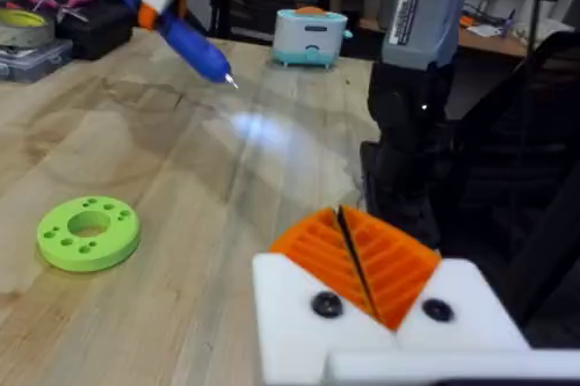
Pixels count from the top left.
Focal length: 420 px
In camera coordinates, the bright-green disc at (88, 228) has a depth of 40 centimeters.
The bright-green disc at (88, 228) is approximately 9 centimeters in width.
